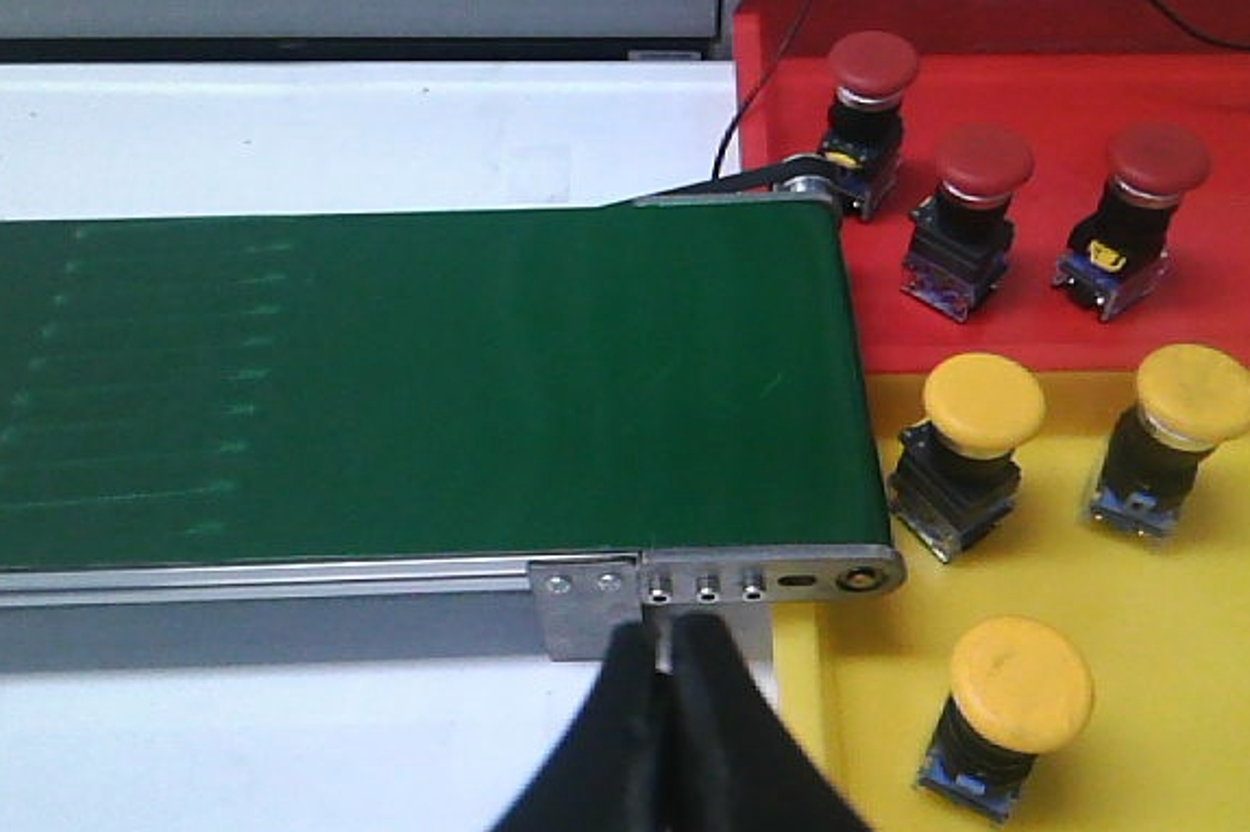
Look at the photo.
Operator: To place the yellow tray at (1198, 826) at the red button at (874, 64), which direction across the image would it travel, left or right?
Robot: Left.
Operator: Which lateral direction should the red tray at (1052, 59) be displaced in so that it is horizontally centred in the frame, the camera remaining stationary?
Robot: Left.
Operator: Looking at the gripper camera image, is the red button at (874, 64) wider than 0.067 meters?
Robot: No.
